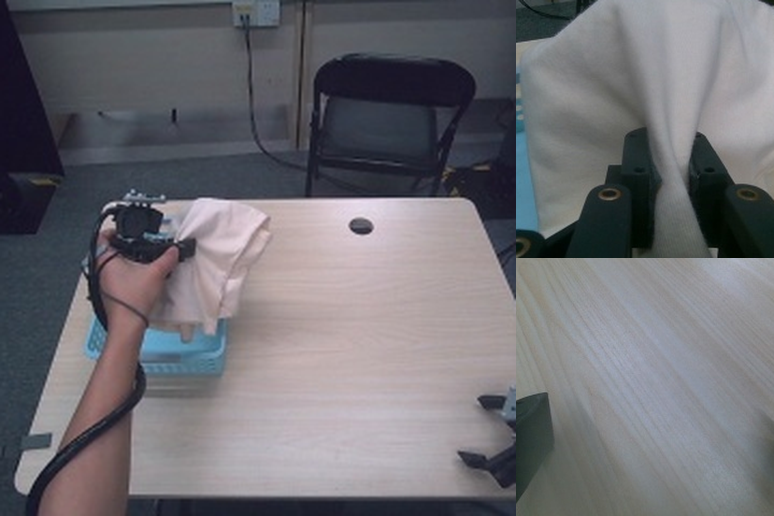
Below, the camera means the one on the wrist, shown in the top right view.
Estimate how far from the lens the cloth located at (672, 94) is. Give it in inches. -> 3.6
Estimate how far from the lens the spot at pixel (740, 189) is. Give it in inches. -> 2.9
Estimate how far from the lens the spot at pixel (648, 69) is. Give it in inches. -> 3.5
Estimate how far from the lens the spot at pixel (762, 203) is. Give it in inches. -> 2.7
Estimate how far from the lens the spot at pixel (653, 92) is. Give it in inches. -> 3.5
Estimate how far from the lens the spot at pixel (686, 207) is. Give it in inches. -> 3.1
